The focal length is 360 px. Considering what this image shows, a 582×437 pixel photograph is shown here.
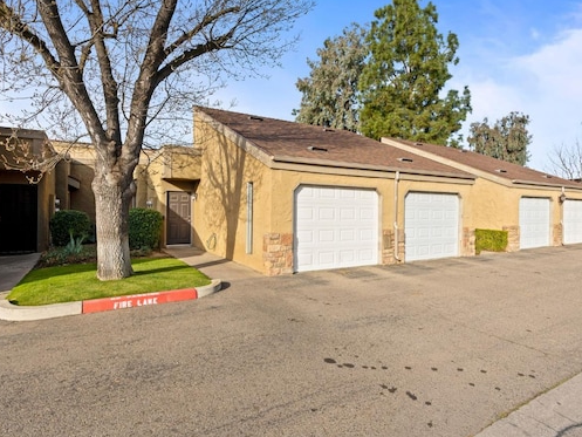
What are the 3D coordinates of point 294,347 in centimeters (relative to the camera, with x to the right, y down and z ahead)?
(5, 173, 490)

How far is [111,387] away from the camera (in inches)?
152

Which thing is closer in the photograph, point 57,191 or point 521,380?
point 521,380

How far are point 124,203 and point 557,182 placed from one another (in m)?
20.1

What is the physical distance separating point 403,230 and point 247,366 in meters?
8.66

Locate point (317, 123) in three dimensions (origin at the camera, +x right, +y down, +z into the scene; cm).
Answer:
(236, -831, 3114)

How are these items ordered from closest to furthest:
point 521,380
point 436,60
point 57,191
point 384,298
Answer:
point 521,380 → point 384,298 → point 57,191 → point 436,60

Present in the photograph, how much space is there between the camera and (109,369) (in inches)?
167

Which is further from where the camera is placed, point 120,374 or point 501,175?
point 501,175

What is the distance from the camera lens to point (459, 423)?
326cm

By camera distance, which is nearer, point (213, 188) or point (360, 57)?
point (213, 188)

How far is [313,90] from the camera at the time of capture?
105 feet

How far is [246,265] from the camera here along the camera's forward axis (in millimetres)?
10537

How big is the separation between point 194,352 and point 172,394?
102cm

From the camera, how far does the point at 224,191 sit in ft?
40.2

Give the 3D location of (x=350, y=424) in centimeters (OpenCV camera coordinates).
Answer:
(53, 182, 324)

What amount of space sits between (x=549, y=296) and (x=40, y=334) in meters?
9.43

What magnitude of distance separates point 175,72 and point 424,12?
90.6 feet

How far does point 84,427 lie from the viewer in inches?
126

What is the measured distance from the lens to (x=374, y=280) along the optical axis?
29.8ft

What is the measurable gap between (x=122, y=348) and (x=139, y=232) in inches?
341

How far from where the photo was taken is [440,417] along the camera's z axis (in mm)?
3343

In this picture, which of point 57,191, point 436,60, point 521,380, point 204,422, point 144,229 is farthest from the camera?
point 436,60
